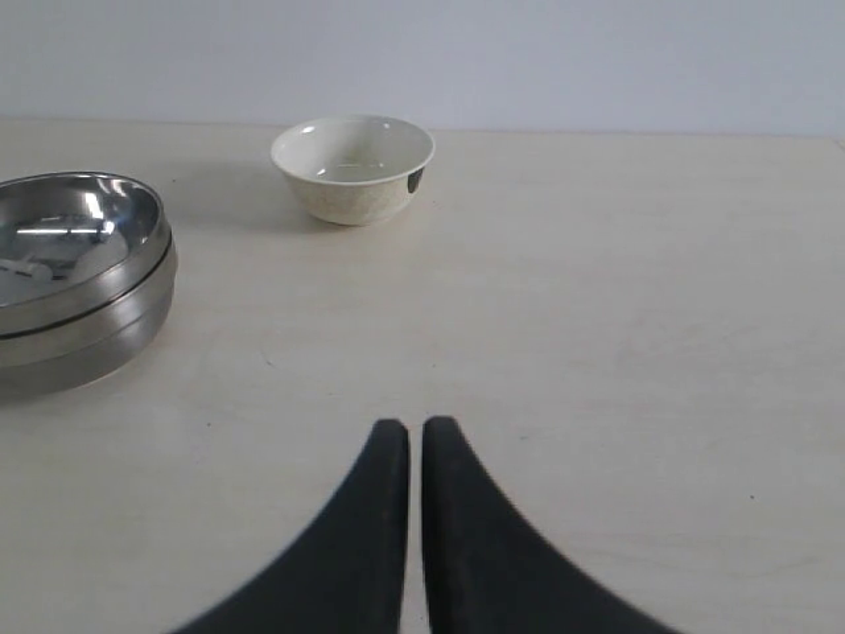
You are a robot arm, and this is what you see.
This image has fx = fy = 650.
[request] Straight-line distance, the table near (x=634, y=292) to the white bowl near (x=353, y=167) in millimetres?
[reply] 259 mm
[request] Determine whether the white bowl near (x=353, y=167) is wider than 80 mm.
[reply] yes
[request] The table near (x=634, y=292) and the white bowl near (x=353, y=167): which is further from the camera?
[reply] the white bowl
